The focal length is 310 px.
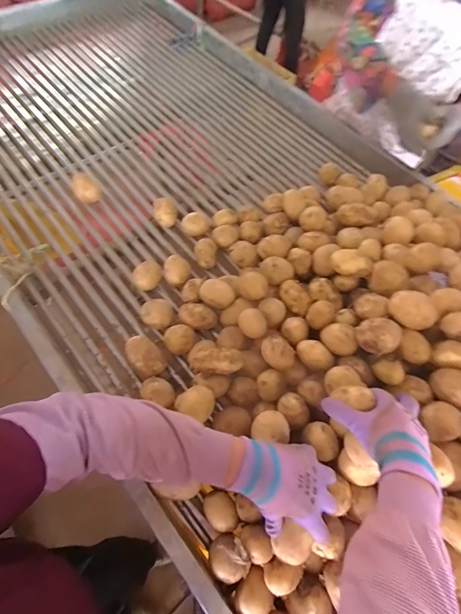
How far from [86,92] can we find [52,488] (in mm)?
1289

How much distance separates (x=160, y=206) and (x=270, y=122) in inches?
26.87

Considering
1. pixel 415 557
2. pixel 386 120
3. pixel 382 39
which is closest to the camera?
pixel 415 557

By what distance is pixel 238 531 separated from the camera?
1.514ft

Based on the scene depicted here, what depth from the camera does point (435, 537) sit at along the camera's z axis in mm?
277

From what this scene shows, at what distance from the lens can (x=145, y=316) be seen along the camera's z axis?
61.3 cm

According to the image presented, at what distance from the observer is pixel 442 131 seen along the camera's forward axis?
0.777 meters

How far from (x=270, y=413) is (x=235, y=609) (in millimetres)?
260

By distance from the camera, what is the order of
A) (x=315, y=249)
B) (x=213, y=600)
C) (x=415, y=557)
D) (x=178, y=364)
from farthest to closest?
1. (x=315, y=249)
2. (x=178, y=364)
3. (x=213, y=600)
4. (x=415, y=557)

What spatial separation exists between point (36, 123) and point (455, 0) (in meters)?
1.113

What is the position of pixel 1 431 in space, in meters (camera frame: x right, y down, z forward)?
(-0.199, 0.108, 0.270)

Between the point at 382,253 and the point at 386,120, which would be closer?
the point at 382,253

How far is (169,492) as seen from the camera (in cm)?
47.4

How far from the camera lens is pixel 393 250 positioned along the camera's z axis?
2.069 feet

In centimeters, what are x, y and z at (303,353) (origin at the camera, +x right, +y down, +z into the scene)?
(12.5, 7.9, 53.3)

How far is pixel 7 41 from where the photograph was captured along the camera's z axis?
1.139m

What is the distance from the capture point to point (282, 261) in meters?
0.626

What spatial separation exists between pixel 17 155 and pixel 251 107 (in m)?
0.795

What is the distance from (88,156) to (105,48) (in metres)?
0.607

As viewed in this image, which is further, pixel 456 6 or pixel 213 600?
pixel 456 6

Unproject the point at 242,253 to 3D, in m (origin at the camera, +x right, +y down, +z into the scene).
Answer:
(0.026, -0.118, 0.691)

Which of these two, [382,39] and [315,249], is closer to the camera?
[315,249]

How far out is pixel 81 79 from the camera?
111.3 centimetres
